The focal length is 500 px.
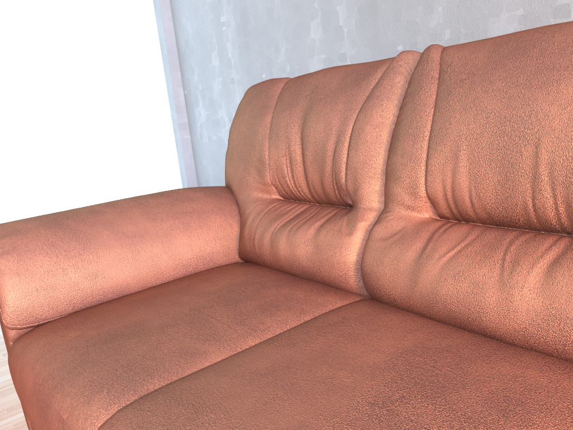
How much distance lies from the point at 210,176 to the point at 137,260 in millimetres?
2563

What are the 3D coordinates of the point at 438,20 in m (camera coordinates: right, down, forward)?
(0.63, -0.80, 2.04)

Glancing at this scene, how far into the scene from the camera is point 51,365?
95 centimetres

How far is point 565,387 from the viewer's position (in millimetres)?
676

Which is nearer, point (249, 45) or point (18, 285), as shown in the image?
point (18, 285)

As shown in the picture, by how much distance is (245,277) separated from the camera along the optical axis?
4.16ft

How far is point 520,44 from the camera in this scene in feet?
2.98

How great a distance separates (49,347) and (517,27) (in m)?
1.82

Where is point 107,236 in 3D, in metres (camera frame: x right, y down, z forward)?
(-0.47, 0.06, 1.31)

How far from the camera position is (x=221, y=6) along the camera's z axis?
10.6ft

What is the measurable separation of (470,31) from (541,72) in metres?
1.25

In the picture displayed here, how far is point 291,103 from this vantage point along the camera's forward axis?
1381 mm

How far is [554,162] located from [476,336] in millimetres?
313

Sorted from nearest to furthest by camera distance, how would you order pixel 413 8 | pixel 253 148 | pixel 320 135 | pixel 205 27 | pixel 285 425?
1. pixel 285 425
2. pixel 320 135
3. pixel 253 148
4. pixel 413 8
5. pixel 205 27

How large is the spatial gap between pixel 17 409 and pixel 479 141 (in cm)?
163

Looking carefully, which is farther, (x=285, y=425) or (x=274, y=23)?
(x=274, y=23)

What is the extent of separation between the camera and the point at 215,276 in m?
1.32

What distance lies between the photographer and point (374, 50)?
234 cm

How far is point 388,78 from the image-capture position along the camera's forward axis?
1141 mm

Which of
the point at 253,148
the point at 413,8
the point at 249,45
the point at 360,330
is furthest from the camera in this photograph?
the point at 249,45

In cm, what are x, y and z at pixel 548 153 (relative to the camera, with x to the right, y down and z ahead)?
(42, -10, 80)

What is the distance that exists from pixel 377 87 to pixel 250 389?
0.74m

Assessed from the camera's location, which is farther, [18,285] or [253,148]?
[253,148]
